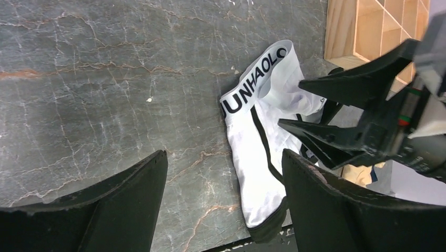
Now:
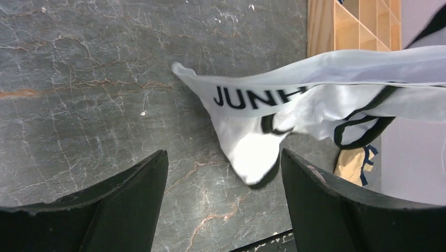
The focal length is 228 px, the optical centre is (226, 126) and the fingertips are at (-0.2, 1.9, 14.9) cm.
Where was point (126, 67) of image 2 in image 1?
[133, 50]
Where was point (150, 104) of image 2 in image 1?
[157, 90]
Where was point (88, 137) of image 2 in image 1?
[91, 123]
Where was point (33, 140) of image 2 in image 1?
[36, 123]
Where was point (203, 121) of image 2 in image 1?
[211, 110]
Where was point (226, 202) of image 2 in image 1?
[231, 194]
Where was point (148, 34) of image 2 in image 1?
[157, 15]
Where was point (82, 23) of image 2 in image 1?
[87, 1]
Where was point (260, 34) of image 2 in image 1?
[276, 19]
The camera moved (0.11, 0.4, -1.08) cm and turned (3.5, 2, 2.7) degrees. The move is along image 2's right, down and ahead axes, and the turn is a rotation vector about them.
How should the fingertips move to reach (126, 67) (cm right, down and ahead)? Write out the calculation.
In image 1: (133, 50)
Lens distortion: small
Without the rotation = (133, 50) rotated by (-3.5, -2, -2.7) degrees = (122, 69)
Parallax in x = 122 − 126 = -4 px, too small to triangulate
Estimated depth ≈ 20.7 cm
Right of the camera = (x − centre x) × depth / focal length = (126 − 226) × 20.7 / 228 = -9.1 cm
Down from the camera = (y − centre y) × depth / focal length = (67 − 126) × 20.7 / 228 = -5.4 cm
From the fingertips = (right, down, depth) − fingertips = (-9.1, -5.4, 20.7) − (-0.2, 1.9, 14.9) = (-8.9, -7.3, 5.8) cm
Between the fingers? no
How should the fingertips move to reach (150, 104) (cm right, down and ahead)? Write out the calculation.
In image 1: (157, 90)
Lens distortion: small
Without the rotation = (157, 90) rotated by (-3.5, -2, -2.7) degrees = (147, 107)
Parallax in x = 147 − 150 = -3 px, too small to triangulate
Estimated depth ≈ 22.2 cm
Right of the camera = (x − centre x) × depth / focal length = (150 − 226) × 22.2 / 228 = -7.4 cm
Down from the camera = (y − centre y) × depth / focal length = (104 − 126) × 22.2 / 228 = -2.1 cm
From the fingertips = (right, down, depth) − fingertips = (-7.4, -2.1, 22.2) − (-0.2, 1.9, 14.9) = (-7.2, -4.0, 7.3) cm
Between the fingers? no
